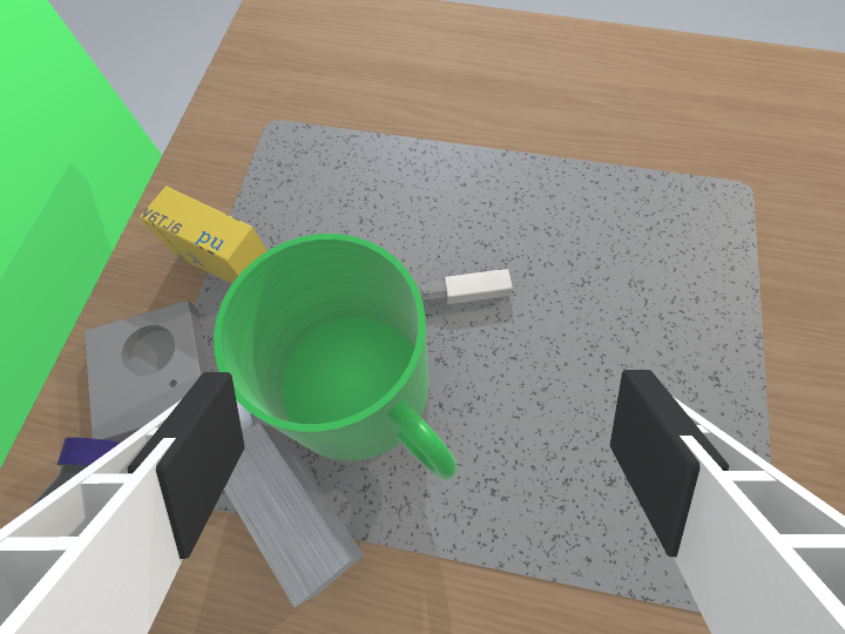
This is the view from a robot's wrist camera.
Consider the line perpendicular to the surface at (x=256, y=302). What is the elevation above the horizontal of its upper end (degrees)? 0 deg
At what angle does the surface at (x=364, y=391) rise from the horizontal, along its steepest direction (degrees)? 0 deg
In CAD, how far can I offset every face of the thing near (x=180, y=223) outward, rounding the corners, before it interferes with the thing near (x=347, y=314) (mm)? 46 millimeters
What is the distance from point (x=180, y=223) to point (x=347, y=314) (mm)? 111 millimeters
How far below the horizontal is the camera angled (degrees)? 68 deg
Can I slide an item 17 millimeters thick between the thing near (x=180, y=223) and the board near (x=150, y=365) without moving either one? yes
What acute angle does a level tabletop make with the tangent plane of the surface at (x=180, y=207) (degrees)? 0 deg
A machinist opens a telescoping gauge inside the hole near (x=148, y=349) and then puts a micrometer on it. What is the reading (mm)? 32 millimeters
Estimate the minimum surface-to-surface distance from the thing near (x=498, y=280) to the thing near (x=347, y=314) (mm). 21 millimeters
